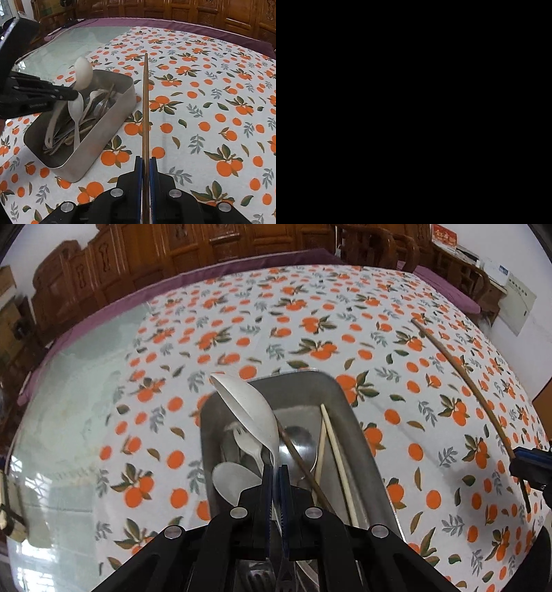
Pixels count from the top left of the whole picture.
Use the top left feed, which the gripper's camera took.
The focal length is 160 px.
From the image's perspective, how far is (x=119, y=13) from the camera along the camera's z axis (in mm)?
1375

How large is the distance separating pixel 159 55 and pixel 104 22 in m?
1.139

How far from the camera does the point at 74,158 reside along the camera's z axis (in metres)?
0.190

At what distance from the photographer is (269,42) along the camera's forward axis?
0.773m

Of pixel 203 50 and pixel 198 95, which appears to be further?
pixel 203 50

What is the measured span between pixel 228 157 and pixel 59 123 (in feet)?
1.006

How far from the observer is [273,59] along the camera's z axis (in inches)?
16.72

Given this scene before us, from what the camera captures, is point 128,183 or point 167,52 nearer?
point 128,183

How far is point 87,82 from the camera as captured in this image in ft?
0.859

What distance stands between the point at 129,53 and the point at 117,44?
10.4cm

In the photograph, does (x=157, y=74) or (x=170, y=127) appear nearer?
(x=170, y=127)

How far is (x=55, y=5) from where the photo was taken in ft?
4.537

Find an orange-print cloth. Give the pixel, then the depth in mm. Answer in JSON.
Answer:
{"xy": [223, 103], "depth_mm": 291}

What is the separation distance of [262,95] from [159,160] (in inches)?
11.88

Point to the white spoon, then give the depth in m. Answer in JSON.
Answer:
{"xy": [84, 72], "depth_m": 0.251}

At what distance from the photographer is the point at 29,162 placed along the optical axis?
244 millimetres

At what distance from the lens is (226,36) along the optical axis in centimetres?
84.4

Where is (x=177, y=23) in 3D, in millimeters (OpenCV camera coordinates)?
(292, -684, 1052)

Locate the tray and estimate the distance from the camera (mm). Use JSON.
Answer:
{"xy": [94, 144], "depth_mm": 225}

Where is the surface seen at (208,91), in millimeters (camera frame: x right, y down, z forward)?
(152, -46, 320)

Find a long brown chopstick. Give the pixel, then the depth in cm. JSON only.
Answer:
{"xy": [145, 103], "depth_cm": 15.6}
